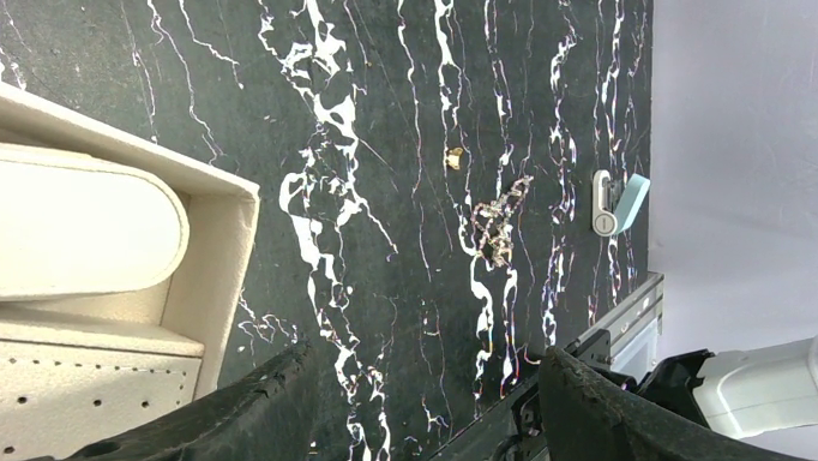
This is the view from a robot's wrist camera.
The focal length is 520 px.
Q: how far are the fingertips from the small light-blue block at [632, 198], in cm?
42.8 centimetres away.

